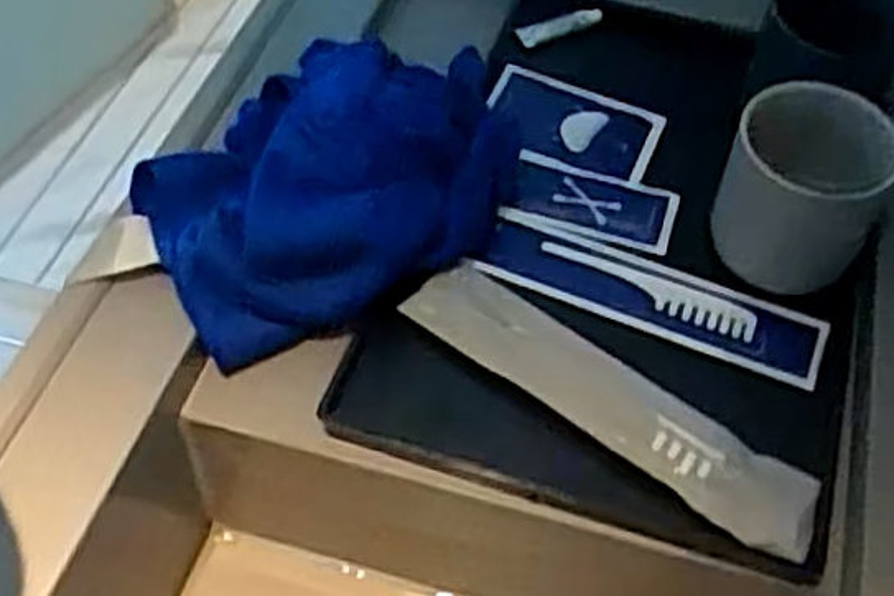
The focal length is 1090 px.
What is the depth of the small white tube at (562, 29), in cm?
72.3
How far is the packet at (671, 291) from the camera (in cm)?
58.8
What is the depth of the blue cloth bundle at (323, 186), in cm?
58.2
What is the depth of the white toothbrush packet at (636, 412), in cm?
53.6
